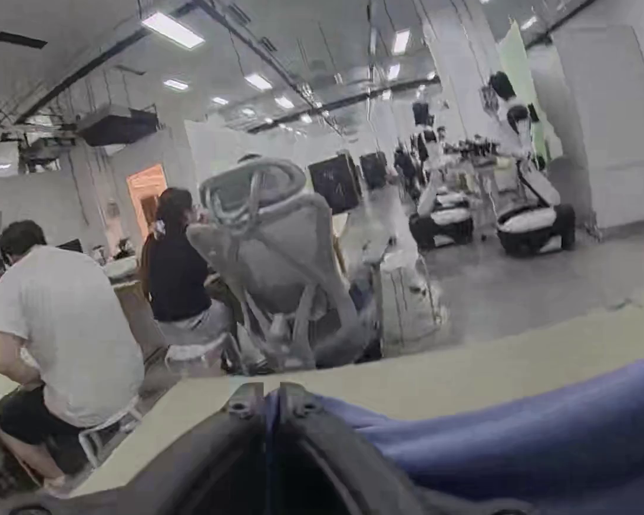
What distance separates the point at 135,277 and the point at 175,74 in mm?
6327

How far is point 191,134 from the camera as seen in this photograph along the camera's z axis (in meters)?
6.000

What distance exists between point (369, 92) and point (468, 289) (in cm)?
592.4

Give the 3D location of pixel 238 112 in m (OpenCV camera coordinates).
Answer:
(-1.857, -3.378, 7.158)

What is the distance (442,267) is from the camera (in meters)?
2.970

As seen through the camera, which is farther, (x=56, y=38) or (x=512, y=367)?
(x=56, y=38)

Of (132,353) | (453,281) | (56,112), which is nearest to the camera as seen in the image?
(132,353)

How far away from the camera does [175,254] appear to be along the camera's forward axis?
55.47 inches

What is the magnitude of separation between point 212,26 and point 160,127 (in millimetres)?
2409

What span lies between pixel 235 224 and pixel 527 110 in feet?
8.338

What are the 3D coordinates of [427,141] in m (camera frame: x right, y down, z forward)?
(1.118, -1.180, 3.260)

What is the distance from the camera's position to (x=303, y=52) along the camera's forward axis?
660.6 centimetres

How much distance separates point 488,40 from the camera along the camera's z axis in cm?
442.8

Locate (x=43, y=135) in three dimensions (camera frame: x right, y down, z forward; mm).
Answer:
(-5404, -2435, 4736)

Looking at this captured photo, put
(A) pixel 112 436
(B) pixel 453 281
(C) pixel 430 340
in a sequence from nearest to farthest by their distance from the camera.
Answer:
(A) pixel 112 436, (C) pixel 430 340, (B) pixel 453 281

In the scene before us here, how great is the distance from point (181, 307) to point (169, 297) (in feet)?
0.238

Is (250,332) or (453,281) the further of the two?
(453,281)

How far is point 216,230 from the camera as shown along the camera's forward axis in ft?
3.408

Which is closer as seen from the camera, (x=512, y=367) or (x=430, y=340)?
(x=512, y=367)

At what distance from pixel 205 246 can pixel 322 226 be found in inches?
16.08

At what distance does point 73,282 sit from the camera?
98.2 cm

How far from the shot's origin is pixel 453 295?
2382mm

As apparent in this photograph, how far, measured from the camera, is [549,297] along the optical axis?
6.192ft
